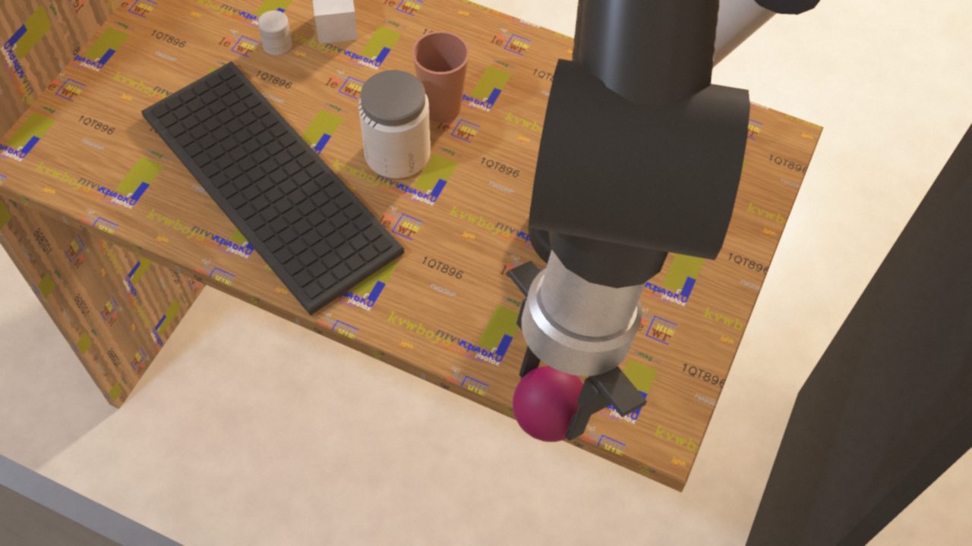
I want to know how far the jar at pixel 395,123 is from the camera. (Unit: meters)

1.20

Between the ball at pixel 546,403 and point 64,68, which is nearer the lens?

ball at pixel 546,403

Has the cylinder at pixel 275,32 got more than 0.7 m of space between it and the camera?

Yes.

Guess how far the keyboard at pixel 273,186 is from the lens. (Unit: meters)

1.26

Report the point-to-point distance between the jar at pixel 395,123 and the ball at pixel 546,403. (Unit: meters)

0.52

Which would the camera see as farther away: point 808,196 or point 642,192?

point 808,196

